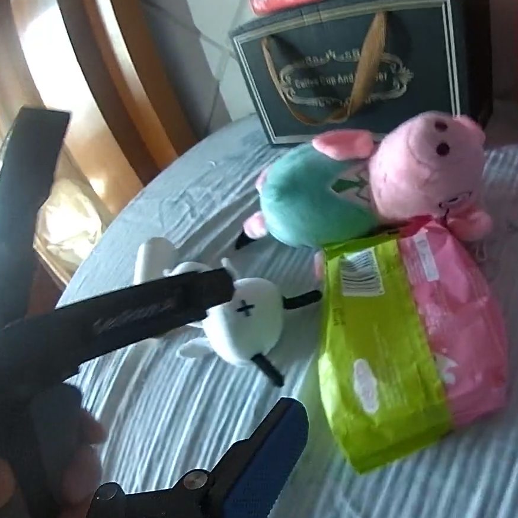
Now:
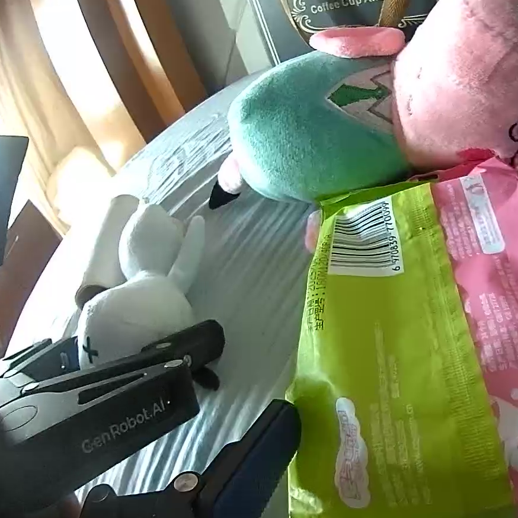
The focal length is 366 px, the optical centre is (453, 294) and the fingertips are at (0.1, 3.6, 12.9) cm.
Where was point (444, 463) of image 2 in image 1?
[412, 382]
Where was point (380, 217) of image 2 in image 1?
[368, 261]
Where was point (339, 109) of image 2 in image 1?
[337, 194]
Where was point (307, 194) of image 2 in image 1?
[317, 244]
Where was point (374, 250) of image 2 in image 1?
[366, 280]
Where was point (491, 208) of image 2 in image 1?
[431, 254]
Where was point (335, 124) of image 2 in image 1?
[335, 203]
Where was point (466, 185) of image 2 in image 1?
[416, 241]
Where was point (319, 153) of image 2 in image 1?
[326, 221]
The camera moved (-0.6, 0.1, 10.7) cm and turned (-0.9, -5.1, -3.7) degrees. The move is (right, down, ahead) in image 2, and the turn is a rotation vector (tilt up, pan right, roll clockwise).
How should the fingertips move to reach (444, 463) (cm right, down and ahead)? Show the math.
Same point in image 1: (412, 382)
Lens distortion: too large to triangulate
Depth ≈ 8.2 cm
Right of the camera ≈ -0.2 cm
Down from the camera ≈ 4.1 cm
Offset = (right, down, depth) − fingertips = (-0.2, 4.1, 8.2) − (0.1, 3.6, 12.9) = (-0.3, 0.5, -4.7) cm
Between the fingers? maybe
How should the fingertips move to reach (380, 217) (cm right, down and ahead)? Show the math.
Same point in image 1: (368, 261)
Lens distortion: small
Without the rotation = (368, 261) rotated by (0.9, 5.1, 3.7) degrees = (404, 251)
Parallax in y = 251 − 217 = 34 px
Pixels from centre = 251 − 294 = -43 px
Depth = (focal length × move down − pixels from centre × move ahead) / parallax = (366 × 0.1 − (-43) × 10.7) / 34 = (36.6 − (-460.1)) / 34 = 496.7 / 34 = 14.6 cm
Right of the camera ≈ -3.0 cm
Down from the camera ≈ -3.2 cm
Offset = (right, down, depth) − fingertips = (-3.0, -3.2, 14.6) − (0.1, 3.6, 12.9) = (-3.1, -6.8, 1.7) cm
Between the fingers? no
